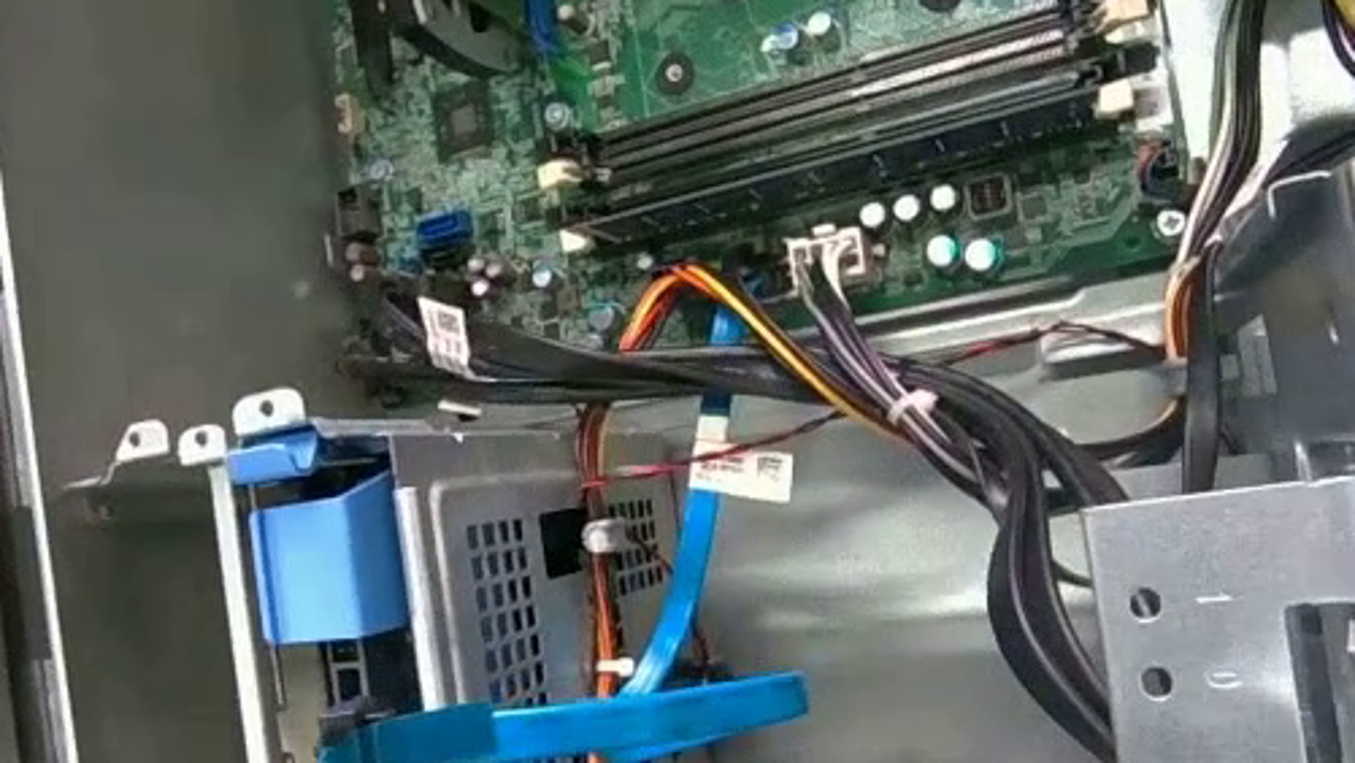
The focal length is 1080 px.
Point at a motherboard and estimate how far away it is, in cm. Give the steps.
Position in the image: (742, 44)
Endpoints: (339, 81), (1167, 81)
Size in pixels = 1167 - 339 = 828 px
Actual size ~ 25.1 cm
Distance = focal length * actual size / size in pixels = 1080 * 25.1 / 828 = 32.7 cm
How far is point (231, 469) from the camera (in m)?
0.201
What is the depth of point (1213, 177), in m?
0.248
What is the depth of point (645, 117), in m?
0.316
